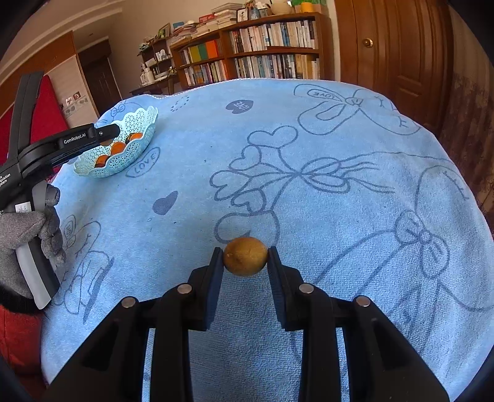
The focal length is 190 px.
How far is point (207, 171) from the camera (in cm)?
24.4
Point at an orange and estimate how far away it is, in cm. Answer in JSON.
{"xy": [117, 147], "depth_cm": 30.7}
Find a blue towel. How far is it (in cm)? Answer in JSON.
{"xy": [318, 169], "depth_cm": 21.1}
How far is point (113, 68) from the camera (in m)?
3.148
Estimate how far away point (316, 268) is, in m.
0.136
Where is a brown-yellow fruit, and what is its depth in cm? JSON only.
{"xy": [246, 254], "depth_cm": 10.8}
